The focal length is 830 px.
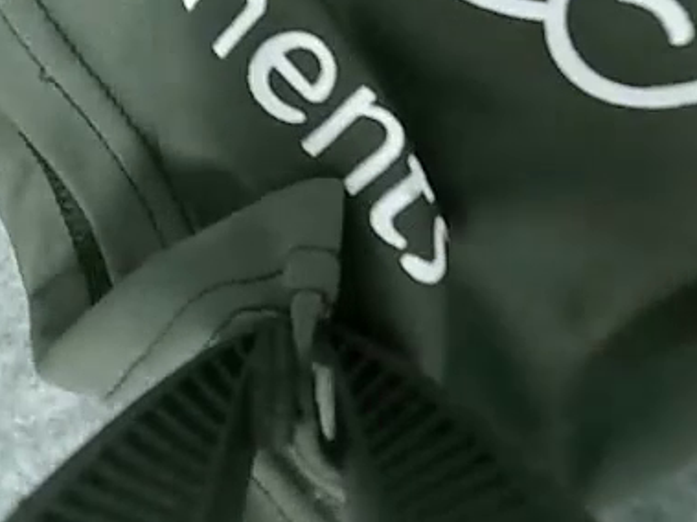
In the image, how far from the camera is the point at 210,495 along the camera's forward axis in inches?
3.76

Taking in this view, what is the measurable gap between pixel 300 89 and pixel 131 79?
0.100 ft

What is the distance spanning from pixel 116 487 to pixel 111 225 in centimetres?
6.6

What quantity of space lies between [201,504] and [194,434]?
12 millimetres

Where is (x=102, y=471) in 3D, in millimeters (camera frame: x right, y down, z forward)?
(-28, 24, 97)

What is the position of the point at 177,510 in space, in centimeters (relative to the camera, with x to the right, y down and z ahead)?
(-1.9, 2.7, 9.3)

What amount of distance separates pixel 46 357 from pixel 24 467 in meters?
0.058

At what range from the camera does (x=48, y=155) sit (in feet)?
0.480

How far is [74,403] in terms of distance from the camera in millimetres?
194

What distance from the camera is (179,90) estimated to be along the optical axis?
0.142 metres

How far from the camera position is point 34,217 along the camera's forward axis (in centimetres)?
15.4

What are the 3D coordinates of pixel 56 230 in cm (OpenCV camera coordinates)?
(-5.4, -0.6, 15.4)

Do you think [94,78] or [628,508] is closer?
[94,78]

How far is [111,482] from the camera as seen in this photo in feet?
0.313

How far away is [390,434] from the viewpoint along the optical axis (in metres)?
0.106

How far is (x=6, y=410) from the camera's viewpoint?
194 millimetres

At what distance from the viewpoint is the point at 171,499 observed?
0.309ft

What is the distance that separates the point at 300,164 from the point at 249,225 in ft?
0.045
